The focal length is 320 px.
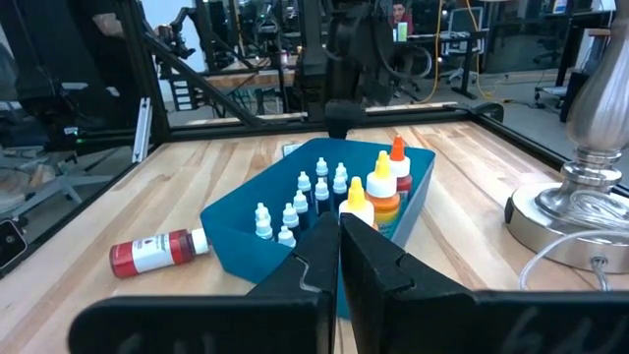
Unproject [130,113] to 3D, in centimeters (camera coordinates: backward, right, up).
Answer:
(-79.2, -45.5, 15.7)

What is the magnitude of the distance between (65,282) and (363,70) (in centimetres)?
41.5

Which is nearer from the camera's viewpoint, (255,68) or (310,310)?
(310,310)

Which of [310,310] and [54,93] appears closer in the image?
[310,310]

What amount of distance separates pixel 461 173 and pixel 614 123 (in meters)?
0.226

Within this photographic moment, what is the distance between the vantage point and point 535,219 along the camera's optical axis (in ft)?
1.062

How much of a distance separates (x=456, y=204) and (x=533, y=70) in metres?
4.506

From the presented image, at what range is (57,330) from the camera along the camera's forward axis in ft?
0.904

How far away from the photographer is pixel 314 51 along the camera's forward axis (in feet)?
2.137

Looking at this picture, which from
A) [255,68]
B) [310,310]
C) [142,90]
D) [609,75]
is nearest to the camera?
[310,310]

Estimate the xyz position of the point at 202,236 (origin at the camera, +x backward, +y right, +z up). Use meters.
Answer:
(-0.342, -0.118, -0.064)

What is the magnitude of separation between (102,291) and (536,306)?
1.240 feet

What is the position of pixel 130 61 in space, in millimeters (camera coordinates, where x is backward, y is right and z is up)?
(-668, -385, 242)

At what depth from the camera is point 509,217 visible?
14.22 inches

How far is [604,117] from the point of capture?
282 mm

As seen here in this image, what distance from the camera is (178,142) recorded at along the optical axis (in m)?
0.732

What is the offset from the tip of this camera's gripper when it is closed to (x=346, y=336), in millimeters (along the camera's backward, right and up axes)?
(-148, 16, -110)

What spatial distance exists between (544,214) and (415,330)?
1.173 ft

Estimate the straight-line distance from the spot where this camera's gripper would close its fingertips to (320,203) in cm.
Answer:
29.0

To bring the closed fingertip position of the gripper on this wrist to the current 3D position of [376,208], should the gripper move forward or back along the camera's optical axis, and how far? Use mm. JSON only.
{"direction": "forward", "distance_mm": 188}

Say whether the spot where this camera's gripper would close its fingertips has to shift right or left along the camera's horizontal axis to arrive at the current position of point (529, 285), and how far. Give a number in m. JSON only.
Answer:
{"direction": "right", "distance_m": 0.187}

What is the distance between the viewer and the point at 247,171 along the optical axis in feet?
1.833

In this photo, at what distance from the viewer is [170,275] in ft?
1.081

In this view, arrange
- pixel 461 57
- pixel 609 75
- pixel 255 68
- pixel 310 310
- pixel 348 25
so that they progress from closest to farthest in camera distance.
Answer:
pixel 310 310 → pixel 609 75 → pixel 348 25 → pixel 255 68 → pixel 461 57

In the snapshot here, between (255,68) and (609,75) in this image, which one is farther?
(255,68)

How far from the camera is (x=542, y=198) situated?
34.9cm

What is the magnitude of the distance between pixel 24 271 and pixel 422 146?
23.94 inches
